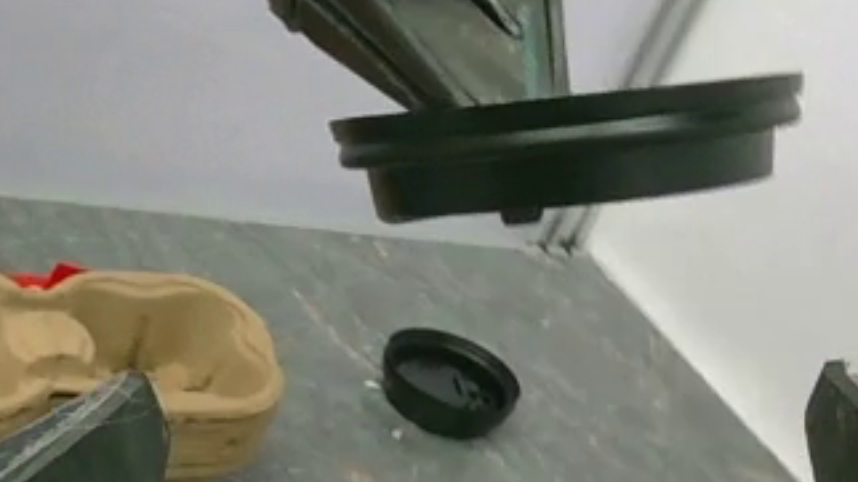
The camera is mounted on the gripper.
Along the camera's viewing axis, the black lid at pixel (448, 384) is 75 cm out.
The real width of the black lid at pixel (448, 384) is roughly 9 cm.
